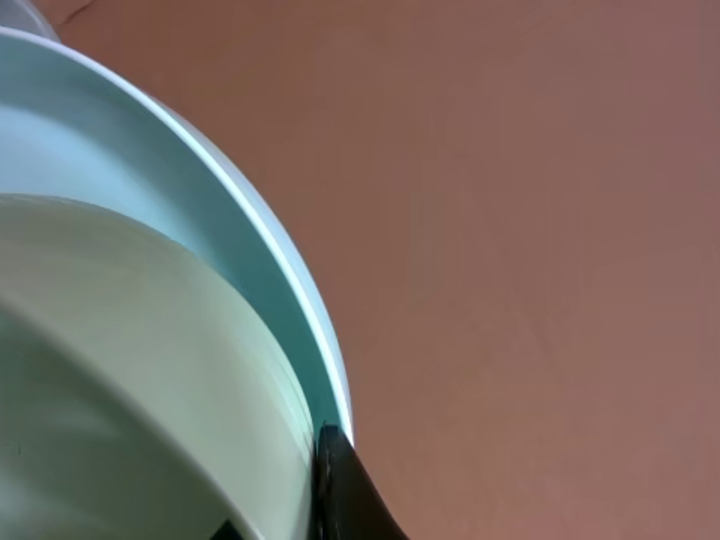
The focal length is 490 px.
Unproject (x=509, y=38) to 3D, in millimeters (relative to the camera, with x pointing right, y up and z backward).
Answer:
(100, 158, -341)

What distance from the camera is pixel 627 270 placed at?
0.346 metres

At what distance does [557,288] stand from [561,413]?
0.087 m

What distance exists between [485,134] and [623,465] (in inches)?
9.67

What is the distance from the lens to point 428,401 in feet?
1.187

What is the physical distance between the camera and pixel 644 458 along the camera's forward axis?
13.72 inches

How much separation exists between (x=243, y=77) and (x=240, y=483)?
35.9 cm

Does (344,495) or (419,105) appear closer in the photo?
(344,495)

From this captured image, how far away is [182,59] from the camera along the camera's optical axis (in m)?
0.371

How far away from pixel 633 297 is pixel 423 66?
0.700ft

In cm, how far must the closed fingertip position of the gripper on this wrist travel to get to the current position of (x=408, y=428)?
28.4

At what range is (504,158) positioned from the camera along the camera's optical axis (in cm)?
34.8

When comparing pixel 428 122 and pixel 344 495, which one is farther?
pixel 428 122

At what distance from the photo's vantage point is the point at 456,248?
1.166ft

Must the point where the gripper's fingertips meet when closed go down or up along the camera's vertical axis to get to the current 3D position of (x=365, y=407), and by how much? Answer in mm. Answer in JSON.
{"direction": "down", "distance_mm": 68}

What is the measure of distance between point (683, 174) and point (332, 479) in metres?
0.358

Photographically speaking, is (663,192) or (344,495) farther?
(663,192)

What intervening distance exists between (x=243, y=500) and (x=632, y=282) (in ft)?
1.142

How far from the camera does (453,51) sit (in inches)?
13.58

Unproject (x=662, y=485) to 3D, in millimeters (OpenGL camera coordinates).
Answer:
(202, -145, -348)

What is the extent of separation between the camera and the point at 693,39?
13.19 inches

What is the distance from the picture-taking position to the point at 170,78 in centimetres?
37.3

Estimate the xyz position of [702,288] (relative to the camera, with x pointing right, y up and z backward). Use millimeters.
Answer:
(224, -12, -343)

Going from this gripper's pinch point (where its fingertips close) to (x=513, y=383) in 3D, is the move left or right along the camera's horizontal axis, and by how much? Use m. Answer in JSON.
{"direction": "right", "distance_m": 0.117}

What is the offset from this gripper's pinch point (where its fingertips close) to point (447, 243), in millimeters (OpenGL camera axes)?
(72, 53, -261)
